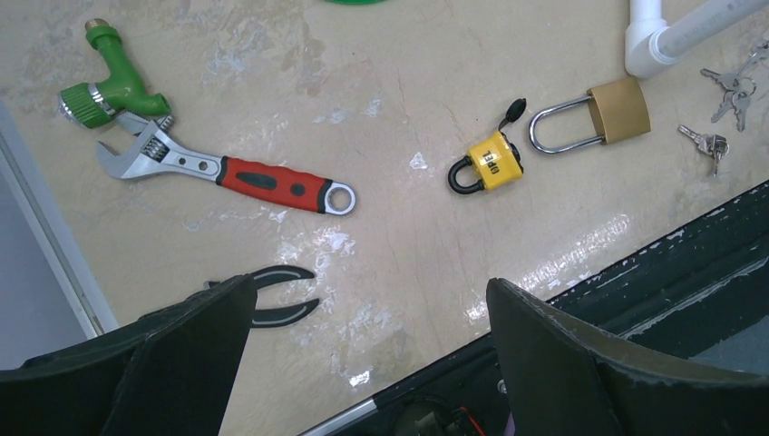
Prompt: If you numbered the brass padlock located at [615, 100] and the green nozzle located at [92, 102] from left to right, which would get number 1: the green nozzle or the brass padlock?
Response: the green nozzle

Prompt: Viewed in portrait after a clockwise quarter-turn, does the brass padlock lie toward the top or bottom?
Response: bottom

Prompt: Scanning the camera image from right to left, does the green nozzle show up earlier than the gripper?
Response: no

